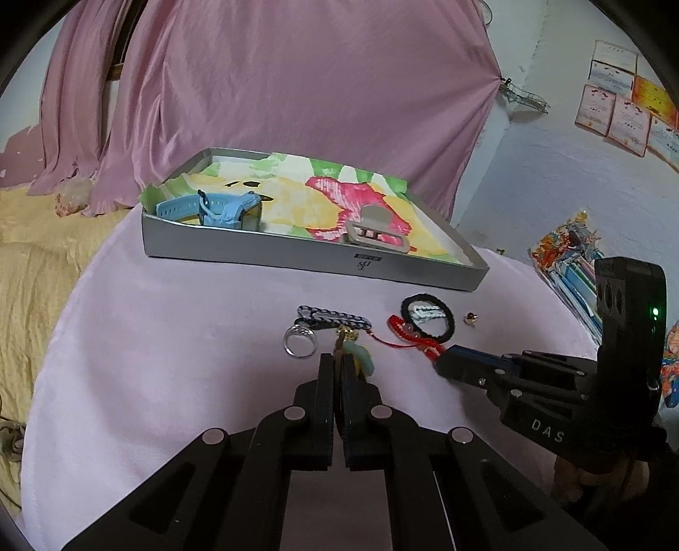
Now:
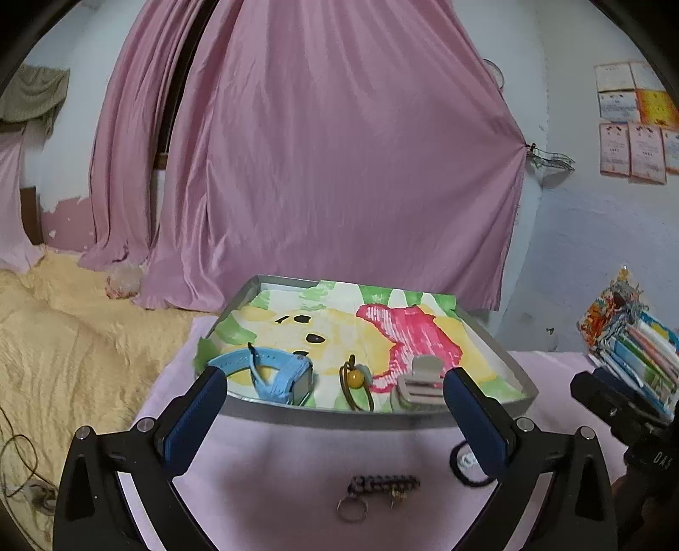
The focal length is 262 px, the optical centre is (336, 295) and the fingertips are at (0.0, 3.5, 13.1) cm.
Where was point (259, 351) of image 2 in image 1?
[209, 196]
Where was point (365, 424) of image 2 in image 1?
[314, 257]
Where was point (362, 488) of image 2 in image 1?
[310, 317]
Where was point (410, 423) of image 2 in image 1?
[359, 263]
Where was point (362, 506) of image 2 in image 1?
[310, 340]
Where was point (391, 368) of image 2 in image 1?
[338, 226]
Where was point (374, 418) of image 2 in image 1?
[323, 247]
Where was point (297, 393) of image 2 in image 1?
[246, 225]
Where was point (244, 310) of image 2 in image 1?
[194, 176]
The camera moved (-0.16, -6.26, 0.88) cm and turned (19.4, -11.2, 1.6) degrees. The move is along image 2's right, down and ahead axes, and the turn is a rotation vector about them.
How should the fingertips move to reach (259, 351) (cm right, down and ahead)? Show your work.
Match in image 1: (209, 196)
Lens distortion: too large to triangulate
Depth by eye ≈ 23.7 cm
Right of the camera ≈ -7.2 cm
Down from the camera ≈ 5.3 cm
Offset = (right, down, depth) - fingertips = (-7.2, 5.3, 23.7) - (0.0, 3.5, 13.1) = (-7.2, 1.8, 10.6) cm
Between the fingers? no
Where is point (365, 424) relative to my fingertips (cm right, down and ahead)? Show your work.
Match in image 1: (314, 257)
Lens distortion: too large to triangulate
Depth by eye ≈ 18.9 cm
Right of the camera ≈ 2.3 cm
Down from the camera ≈ 10.2 cm
Offset = (right, down, depth) - fingertips = (2.3, 10.2, 18.9) - (0.0, 3.5, 13.1) = (2.3, 6.7, 5.8) cm
Between the fingers? no
